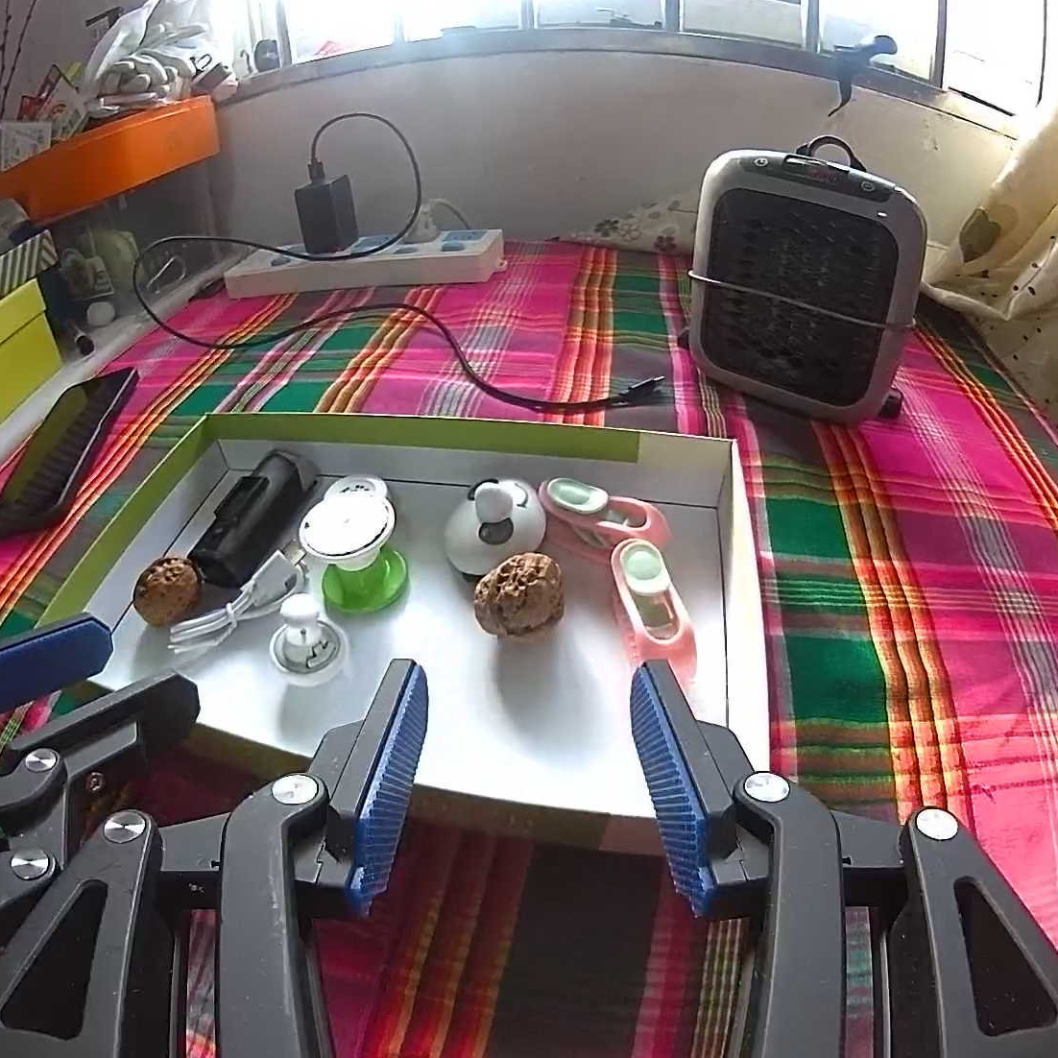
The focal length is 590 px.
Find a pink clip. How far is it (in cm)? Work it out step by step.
Position in the image: (589, 521)
Endpoints: (544, 507), (662, 545)
Apparent span = √((662 - 544)² + (545 - 507)²) = 124 px
Real span ≈ 4.5 cm
Distance from the camera = focal length · real span / apparent span = 590 · 4.5 / 124 = 21.4 cm
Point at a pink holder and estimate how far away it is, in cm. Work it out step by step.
Position in the image: (653, 617)
Endpoints: (621, 624), (684, 606)
Apparent span = √((684 - 621)² + (624 - 606)²) = 66 px
Real span ≈ 2.1 cm
Distance from the camera = focal length · real span / apparent span = 590 · 2.1 / 66 = 18.8 cm
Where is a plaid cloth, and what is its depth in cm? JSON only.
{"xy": [984, 652], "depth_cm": 17.5}
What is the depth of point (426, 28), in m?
0.441
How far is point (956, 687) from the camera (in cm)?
16.7
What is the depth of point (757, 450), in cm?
26.4
